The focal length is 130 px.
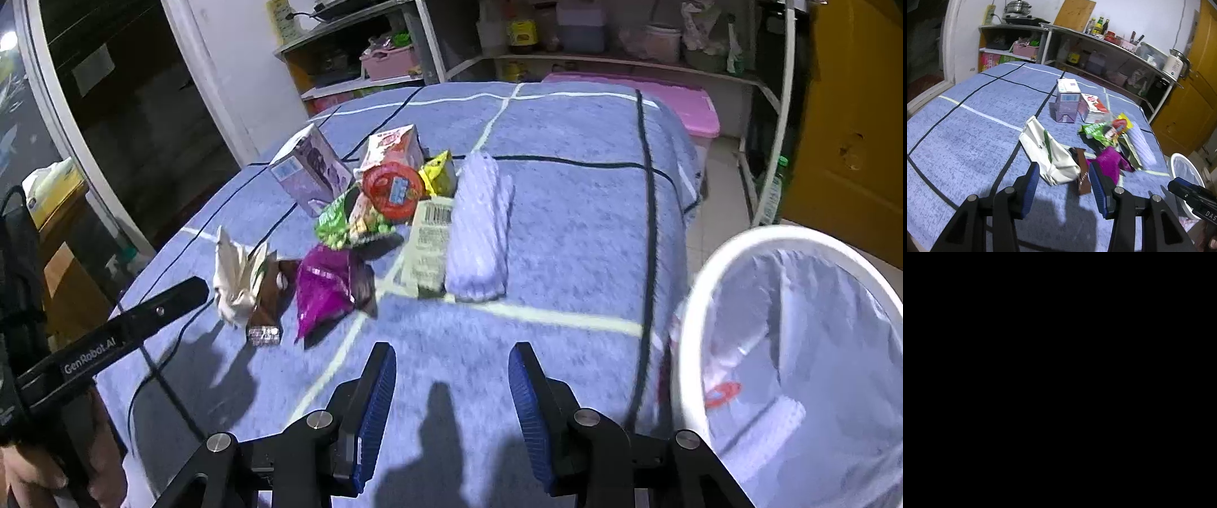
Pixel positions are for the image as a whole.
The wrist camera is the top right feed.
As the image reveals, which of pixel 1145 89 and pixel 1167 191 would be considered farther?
pixel 1145 89

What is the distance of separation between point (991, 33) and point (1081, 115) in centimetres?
133.2

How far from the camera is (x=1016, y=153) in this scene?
0.17 metres

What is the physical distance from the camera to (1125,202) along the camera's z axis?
0.06 metres

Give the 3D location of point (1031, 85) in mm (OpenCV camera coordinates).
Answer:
(-84, -109, 341)

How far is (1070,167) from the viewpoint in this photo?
14.1cm

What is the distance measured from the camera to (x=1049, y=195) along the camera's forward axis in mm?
143

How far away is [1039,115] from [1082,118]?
91 millimetres

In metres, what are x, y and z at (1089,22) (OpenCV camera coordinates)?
(0.259, -1.007, 0.971)

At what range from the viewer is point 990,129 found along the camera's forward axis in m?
0.19

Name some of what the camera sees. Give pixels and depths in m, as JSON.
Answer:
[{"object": "bench", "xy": [958, 133], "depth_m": 0.162}, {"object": "white wrapper", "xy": [1050, 154], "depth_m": 0.155}]

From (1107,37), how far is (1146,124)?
3.315ft

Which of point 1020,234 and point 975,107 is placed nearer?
point 1020,234

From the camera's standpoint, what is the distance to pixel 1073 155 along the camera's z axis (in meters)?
0.19

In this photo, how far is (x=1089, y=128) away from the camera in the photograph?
222 mm

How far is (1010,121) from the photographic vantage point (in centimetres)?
21.9

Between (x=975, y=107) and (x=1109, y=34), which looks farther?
(x=1109, y=34)

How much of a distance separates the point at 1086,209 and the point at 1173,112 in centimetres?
131.2
